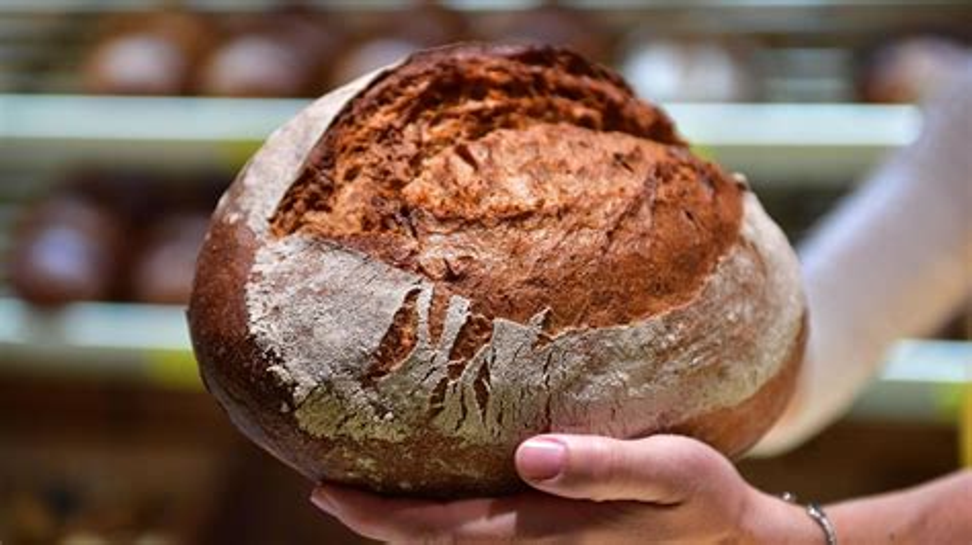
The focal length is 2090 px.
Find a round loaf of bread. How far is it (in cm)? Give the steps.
Location: (491, 279)
Edges: (195, 285), (792, 273)
Size in pixels = sqrt((792 - 195)**2 + (285 - 273)**2) = 597 px
True size ~ 22.0 cm
Depth = focal length * true size / size in pixels = 2090 * 22.0 / 597 = 77.0 cm
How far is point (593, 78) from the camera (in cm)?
84.9
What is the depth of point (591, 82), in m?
0.84
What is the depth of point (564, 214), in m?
0.77
